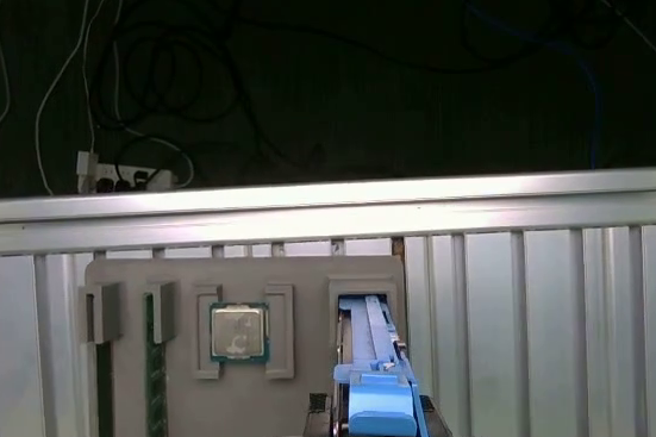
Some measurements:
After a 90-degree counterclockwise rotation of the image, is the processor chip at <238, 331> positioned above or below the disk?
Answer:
below
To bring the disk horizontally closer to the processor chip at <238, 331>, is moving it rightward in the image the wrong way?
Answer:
yes
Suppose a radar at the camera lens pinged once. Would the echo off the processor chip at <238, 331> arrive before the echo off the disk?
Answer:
no
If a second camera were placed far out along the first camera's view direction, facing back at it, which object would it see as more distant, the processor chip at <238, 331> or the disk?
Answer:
the disk
